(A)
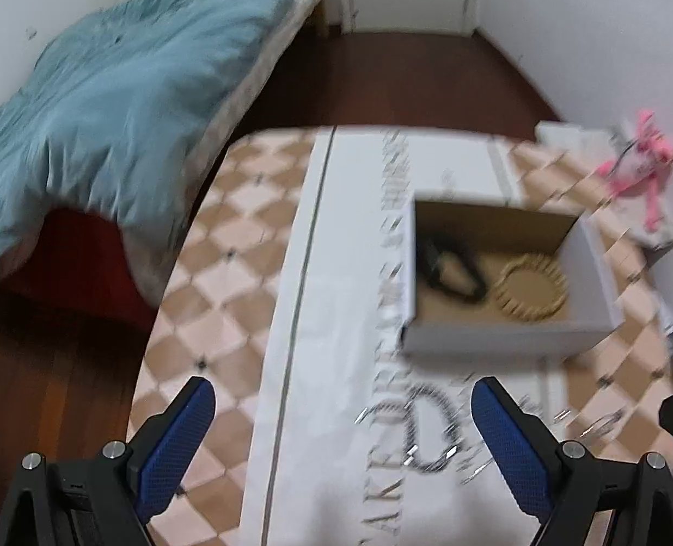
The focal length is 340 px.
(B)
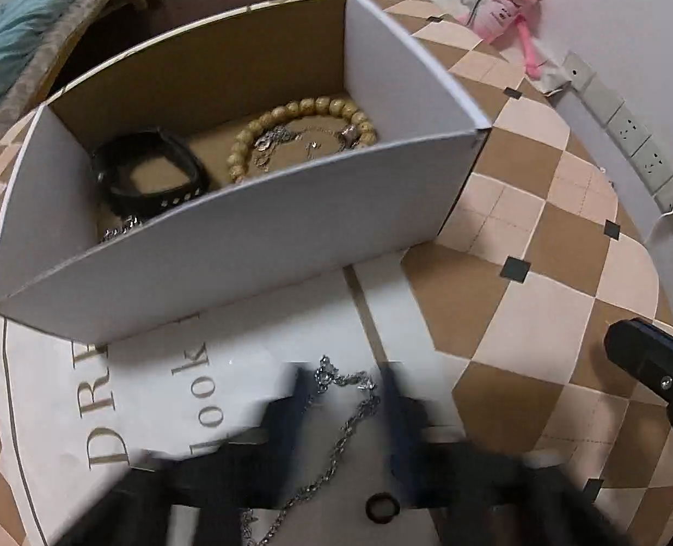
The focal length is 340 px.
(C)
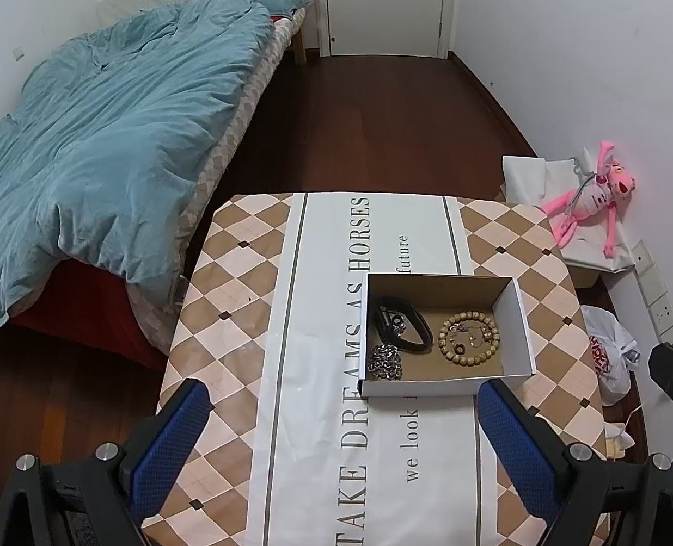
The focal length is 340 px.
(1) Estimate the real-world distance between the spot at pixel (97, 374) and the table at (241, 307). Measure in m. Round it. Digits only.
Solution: 0.79
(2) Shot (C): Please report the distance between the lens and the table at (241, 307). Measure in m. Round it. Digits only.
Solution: 0.42
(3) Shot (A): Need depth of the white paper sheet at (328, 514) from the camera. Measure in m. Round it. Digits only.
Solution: 0.21
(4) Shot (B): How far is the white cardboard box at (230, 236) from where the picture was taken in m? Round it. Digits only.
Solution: 0.09
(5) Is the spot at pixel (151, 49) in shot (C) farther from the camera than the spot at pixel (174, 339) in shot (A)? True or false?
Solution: True.
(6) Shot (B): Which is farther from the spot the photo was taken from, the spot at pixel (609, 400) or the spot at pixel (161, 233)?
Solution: spot at pixel (609, 400)
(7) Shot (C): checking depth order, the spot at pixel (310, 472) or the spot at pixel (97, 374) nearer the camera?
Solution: spot at pixel (310, 472)
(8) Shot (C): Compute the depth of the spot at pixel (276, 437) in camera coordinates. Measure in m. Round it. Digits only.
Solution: 0.33
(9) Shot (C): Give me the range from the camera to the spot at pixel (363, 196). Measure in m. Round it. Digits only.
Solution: 0.53
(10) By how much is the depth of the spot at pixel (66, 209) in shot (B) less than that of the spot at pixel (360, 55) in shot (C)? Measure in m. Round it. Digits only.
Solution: 1.97
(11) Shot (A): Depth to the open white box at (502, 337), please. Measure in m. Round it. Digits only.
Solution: 0.22
